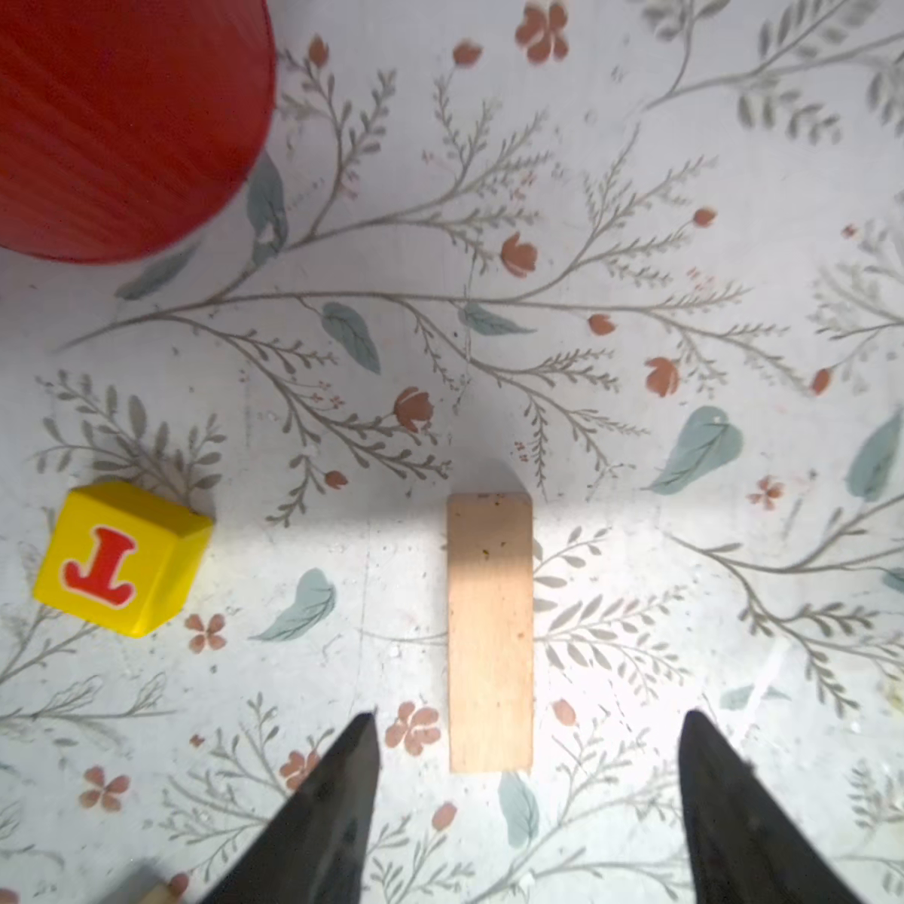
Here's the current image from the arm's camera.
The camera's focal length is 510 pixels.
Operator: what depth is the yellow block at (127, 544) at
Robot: 131 millimetres
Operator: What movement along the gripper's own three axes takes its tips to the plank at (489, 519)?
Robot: 9 millimetres to the left, 7 millimetres up, 60 millimetres forward
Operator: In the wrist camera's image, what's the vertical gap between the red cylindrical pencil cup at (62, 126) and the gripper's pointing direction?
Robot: 96 millimetres up
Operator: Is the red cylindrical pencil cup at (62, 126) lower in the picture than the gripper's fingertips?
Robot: no
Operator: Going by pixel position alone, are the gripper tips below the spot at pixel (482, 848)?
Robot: no
